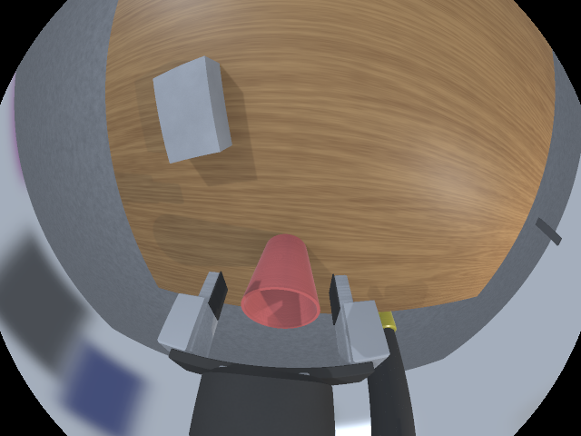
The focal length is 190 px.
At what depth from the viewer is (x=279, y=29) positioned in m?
0.119

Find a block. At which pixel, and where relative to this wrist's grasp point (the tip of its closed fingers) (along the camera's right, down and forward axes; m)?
(192,110), offset (-0.073, -0.137, 0.004)

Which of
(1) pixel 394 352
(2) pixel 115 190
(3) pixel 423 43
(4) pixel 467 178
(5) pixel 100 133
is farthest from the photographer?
(2) pixel 115 190

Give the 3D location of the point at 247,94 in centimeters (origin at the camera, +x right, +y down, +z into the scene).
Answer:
(-4.1, -11.6, 15.5)

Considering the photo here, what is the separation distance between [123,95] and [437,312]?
2.633 m

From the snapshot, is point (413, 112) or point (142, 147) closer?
point (413, 112)

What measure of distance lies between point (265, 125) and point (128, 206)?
24.2cm

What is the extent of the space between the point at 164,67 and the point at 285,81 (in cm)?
13.7

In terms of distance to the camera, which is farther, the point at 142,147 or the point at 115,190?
the point at 115,190

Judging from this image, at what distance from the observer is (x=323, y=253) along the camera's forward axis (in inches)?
9.75

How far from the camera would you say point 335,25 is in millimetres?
113

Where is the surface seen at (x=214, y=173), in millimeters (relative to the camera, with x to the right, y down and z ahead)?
(-83, -49, 197)

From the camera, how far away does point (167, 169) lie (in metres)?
0.195

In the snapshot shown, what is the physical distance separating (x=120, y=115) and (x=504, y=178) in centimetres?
56.2

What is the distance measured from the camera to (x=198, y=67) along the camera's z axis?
0.113 m

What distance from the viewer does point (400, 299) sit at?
302mm

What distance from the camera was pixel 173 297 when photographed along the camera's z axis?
1522 millimetres

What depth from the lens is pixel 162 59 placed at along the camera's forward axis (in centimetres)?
12.7

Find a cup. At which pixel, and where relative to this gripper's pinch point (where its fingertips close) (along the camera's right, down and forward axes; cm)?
(282, 274), offset (0.3, 0.4, 3.6)
